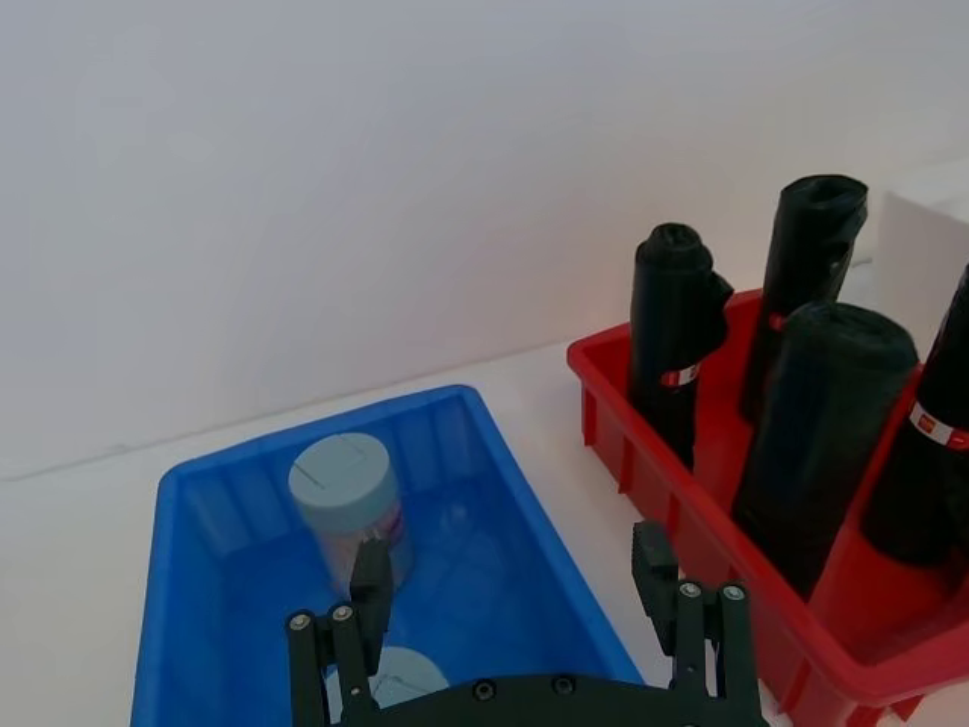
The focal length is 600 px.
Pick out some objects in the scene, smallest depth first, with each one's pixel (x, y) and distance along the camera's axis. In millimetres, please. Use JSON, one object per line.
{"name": "black garbage bag roll", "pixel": [838, 376], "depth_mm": 206}
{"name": "jar with white lid", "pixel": [345, 488], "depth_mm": 281}
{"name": "red plastic bin", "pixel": [877, 635], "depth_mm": 283}
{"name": "black garbage bag roll", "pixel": [918, 508], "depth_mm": 286}
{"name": "black garbage bag roll", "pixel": [677, 320], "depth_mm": 290}
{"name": "black garbage bag roll", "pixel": [818, 220], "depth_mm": 301}
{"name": "blue plastic bin", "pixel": [491, 588], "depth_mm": 321}

